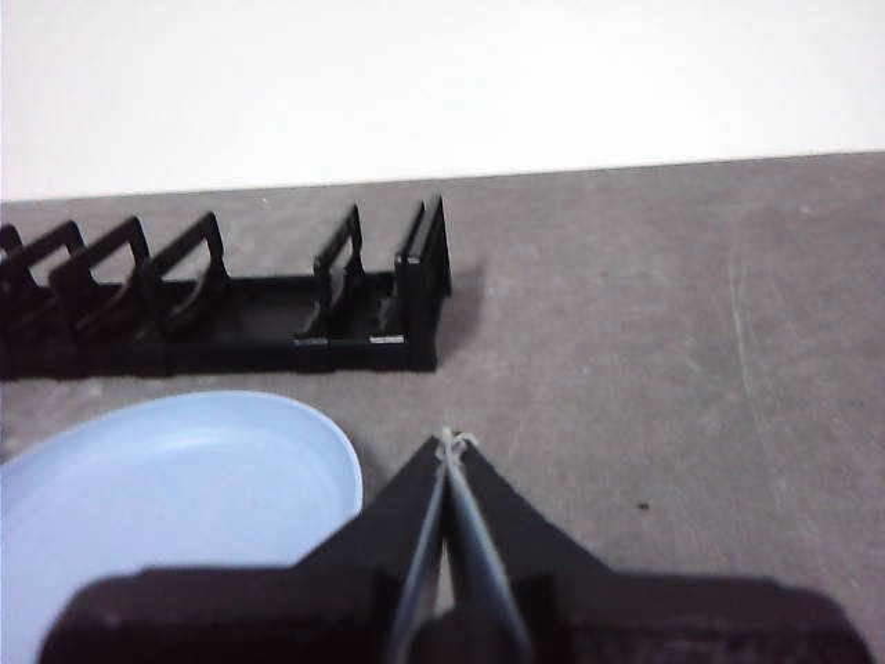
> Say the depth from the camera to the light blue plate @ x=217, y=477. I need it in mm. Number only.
334
